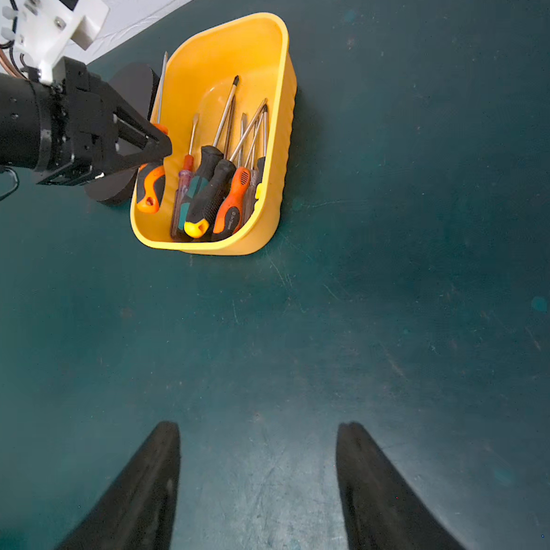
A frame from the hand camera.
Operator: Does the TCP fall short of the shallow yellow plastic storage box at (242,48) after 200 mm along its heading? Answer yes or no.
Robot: yes
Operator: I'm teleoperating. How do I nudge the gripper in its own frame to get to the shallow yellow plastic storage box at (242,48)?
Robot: left 5 mm; up 137 mm; forward 394 mm
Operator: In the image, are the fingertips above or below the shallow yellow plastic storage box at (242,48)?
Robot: below
